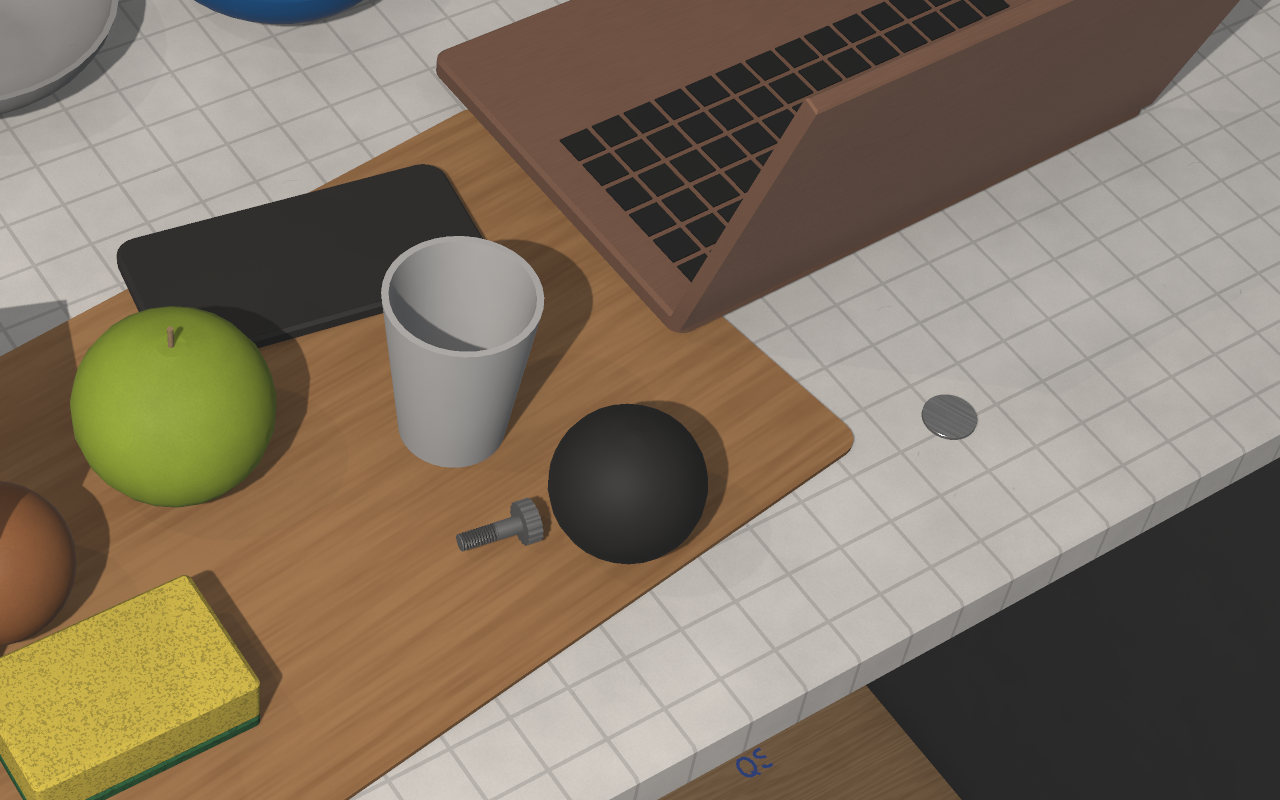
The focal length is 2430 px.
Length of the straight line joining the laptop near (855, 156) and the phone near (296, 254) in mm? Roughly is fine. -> 263 millimeters
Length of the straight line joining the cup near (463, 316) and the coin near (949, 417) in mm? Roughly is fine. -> 227 millimeters
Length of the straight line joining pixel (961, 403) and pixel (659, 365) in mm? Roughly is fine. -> 139 millimeters
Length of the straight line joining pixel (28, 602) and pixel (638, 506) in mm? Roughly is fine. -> 241 millimeters
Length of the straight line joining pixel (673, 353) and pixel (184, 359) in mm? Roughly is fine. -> 238 millimeters
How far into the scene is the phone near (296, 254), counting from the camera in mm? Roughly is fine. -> 1105 millimeters
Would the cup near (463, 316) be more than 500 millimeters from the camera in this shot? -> Yes
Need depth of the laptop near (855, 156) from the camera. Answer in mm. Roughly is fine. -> 1021 millimeters
